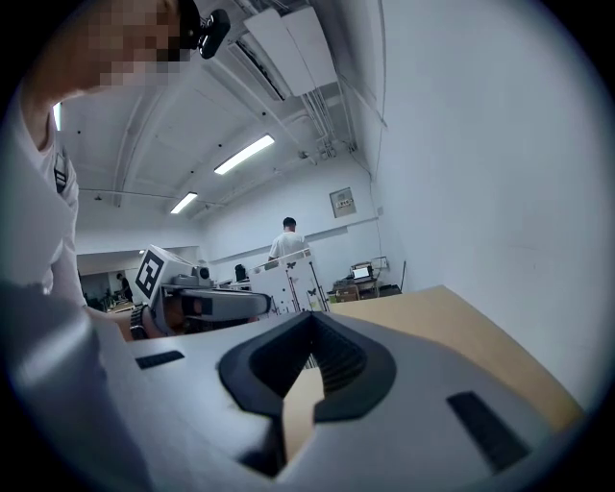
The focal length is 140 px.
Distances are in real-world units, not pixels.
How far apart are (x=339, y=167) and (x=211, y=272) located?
17.175 ft

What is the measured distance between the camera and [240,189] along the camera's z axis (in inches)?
132.35

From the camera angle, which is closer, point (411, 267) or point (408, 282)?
point (411, 267)

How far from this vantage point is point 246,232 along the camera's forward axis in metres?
3.750

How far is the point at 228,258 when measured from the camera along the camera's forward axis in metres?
4.212

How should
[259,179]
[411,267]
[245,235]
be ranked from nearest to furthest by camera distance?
[411,267], [259,179], [245,235]

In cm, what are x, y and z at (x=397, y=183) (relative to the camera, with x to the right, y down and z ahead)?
(87.0, -61.5, 126.5)

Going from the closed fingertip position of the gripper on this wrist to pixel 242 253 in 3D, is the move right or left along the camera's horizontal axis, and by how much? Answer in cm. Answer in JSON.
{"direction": "left", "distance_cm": 193.4}

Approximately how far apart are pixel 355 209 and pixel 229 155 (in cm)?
273.8

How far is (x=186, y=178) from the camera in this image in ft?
8.538

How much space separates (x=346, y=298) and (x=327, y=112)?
127.53 inches

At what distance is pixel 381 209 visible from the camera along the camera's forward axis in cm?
248.5

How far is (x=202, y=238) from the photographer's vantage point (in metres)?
4.526

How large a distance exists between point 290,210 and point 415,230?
261.4 centimetres

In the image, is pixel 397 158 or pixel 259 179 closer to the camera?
pixel 397 158

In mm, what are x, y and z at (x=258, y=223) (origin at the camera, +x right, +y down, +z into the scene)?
(-1339, -542, 3586)

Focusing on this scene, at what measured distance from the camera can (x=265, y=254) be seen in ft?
12.075

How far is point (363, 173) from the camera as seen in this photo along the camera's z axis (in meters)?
2.643

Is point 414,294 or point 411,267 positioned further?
point 411,267

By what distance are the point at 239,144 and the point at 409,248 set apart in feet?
10.312

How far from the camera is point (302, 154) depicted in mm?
2374

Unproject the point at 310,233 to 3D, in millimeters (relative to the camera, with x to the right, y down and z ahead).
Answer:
(14, -251, 3153)

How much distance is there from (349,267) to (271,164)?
2.791 m

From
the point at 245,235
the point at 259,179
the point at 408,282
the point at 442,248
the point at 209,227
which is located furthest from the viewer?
the point at 209,227

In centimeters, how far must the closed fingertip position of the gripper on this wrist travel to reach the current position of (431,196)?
101.0

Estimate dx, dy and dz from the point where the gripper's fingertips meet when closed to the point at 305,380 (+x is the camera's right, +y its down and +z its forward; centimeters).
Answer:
(-1.2, 45.0, 31.7)

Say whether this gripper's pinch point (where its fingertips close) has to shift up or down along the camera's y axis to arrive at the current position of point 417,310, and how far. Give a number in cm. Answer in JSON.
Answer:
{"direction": "down", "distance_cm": 28.8}
